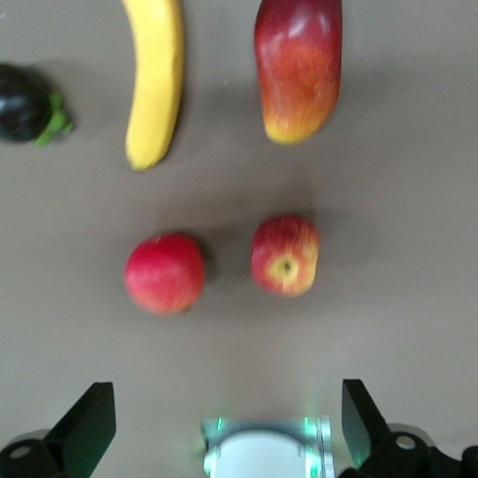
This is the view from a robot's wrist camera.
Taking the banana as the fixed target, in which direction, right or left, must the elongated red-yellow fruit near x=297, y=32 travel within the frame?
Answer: left
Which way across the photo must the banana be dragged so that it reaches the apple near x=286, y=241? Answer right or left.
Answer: right
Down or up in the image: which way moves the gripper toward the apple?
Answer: up
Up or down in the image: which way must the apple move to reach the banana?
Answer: up
